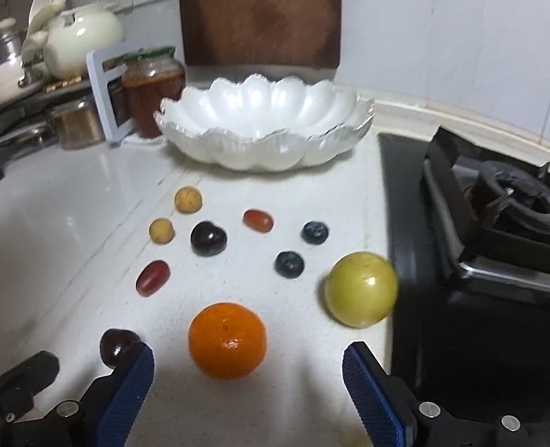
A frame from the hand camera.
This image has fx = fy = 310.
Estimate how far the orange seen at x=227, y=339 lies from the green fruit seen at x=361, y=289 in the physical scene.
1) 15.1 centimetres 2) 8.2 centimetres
2)
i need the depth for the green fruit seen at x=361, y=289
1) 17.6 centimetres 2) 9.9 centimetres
1)
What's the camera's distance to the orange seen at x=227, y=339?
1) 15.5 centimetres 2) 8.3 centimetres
1)
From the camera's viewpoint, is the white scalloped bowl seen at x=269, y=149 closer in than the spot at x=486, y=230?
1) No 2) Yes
1)
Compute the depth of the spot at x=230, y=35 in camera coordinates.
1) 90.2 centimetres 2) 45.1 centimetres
2)
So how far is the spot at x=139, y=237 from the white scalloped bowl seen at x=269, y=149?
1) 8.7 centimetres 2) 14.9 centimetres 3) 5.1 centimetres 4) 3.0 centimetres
2)
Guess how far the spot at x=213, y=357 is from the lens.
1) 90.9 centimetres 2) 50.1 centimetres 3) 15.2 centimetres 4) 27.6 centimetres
3)
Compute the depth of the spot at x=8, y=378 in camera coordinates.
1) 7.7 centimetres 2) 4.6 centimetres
1)
